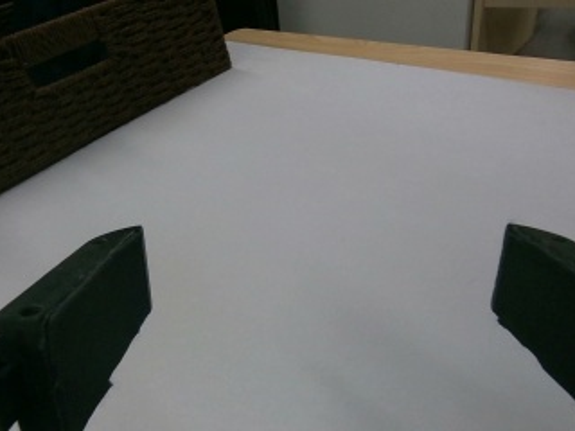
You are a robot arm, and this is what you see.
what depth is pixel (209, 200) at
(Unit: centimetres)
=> 31.2 centimetres or so.
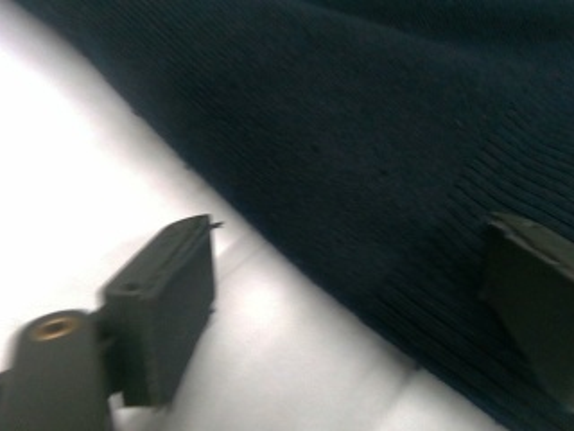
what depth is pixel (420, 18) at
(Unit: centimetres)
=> 17.1 centimetres or so.
